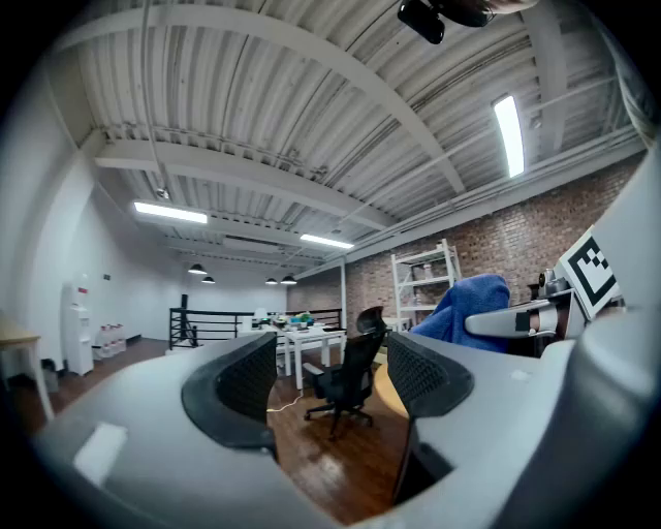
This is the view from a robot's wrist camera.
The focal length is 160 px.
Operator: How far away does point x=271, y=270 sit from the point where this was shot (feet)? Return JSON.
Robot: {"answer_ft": 15.9}
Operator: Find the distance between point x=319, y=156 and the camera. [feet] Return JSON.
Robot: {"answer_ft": 5.5}
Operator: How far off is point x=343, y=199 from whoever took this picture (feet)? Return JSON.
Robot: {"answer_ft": 7.5}
